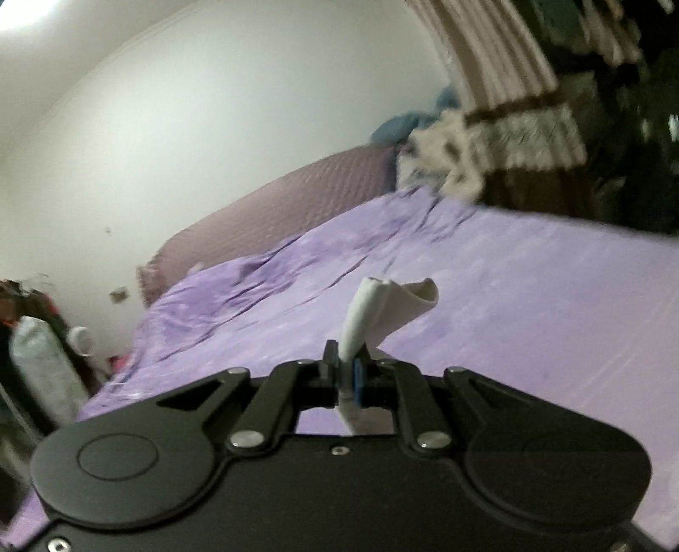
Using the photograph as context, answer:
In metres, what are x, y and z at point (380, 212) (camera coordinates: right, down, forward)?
(0.169, -0.316, 1.412)

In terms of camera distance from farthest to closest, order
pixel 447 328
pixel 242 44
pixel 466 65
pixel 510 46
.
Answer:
pixel 242 44 → pixel 466 65 → pixel 510 46 → pixel 447 328

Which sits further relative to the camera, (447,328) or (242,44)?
(242,44)

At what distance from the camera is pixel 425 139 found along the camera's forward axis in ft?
5.69

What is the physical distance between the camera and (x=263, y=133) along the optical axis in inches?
75.65

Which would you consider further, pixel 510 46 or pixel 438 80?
pixel 438 80

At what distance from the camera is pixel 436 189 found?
1578 mm

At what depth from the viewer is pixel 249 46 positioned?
173.3 centimetres

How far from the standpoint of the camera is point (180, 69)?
1.69 meters

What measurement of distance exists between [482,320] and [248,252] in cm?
143.9

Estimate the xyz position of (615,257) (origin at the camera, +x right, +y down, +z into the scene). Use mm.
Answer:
(529, -47, 447)

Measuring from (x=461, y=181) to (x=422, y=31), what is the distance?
1481mm

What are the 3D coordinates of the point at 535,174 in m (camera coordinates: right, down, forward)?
(0.903, -0.503, 1.229)

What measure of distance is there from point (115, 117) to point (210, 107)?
2.617ft

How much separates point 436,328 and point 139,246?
7.198 feet

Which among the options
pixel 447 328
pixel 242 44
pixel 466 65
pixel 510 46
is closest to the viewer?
pixel 447 328

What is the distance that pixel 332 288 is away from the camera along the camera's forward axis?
3.530ft

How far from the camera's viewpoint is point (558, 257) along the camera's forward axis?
566 mm

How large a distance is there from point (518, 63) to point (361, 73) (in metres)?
1.24

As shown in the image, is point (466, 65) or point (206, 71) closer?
point (466, 65)

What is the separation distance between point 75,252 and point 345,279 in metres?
2.30

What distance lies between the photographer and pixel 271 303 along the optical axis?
1218 mm

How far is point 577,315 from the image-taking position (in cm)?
39.5
